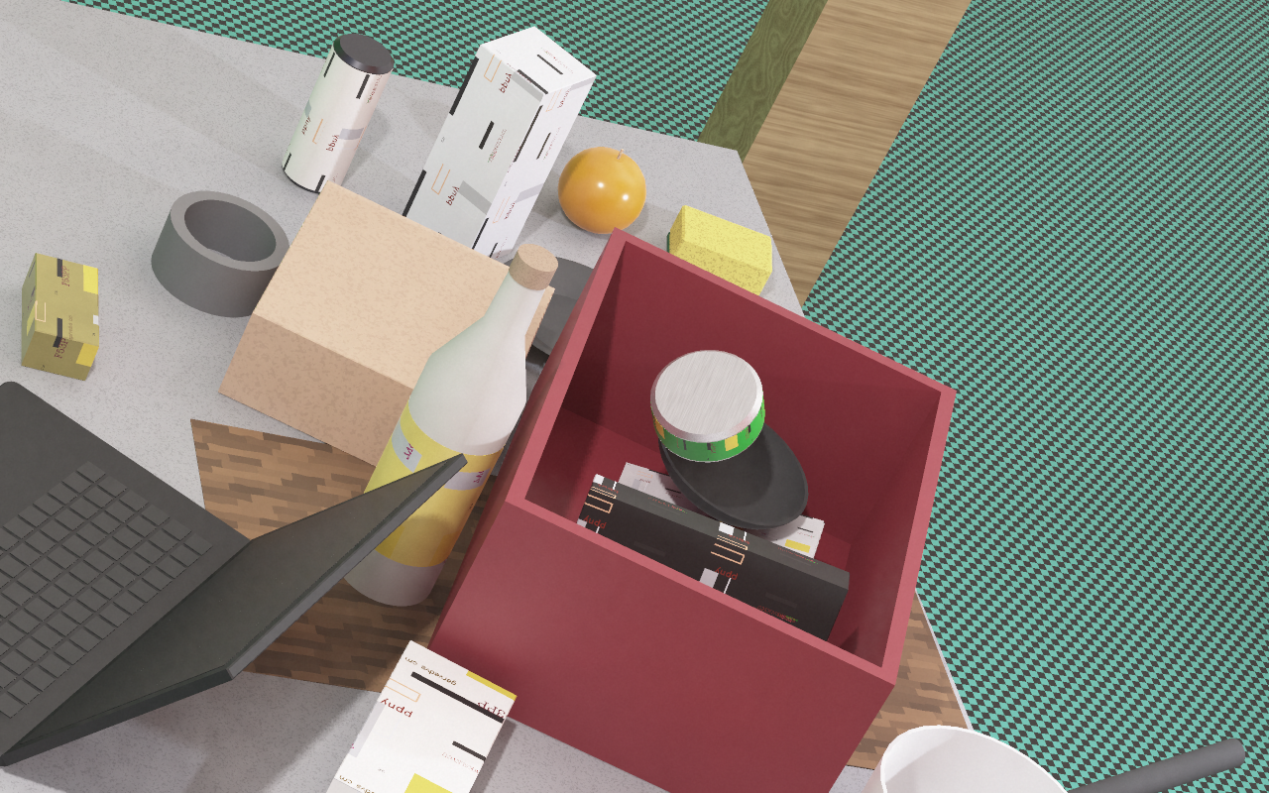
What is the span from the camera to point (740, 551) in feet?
8.146

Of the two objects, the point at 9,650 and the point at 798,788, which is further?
the point at 798,788

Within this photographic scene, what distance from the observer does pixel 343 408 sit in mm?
2630

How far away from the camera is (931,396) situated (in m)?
2.739

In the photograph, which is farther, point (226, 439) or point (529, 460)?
point (226, 439)

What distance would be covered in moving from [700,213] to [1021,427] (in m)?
1.328

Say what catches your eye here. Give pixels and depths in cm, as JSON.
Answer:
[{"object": "can", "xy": [337, 112], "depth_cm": 285.9}, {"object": "box", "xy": [59, 317], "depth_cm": 257.7}]

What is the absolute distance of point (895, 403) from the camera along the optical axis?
9.020 feet

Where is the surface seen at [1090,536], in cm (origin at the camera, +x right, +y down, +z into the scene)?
(54.8, 16.9, 418.0)

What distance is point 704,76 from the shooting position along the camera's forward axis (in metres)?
4.674

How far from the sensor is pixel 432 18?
4.498m

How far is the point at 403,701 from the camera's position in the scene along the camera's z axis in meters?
2.397

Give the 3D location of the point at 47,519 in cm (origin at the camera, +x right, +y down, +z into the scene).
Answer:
(-41.1, 8.6, 243.1)

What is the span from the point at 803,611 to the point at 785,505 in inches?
9.03

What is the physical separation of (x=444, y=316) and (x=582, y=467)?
169 mm

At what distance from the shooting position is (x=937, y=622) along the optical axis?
391.3cm

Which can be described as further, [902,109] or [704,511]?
[902,109]

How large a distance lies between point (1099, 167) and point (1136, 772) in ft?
8.120
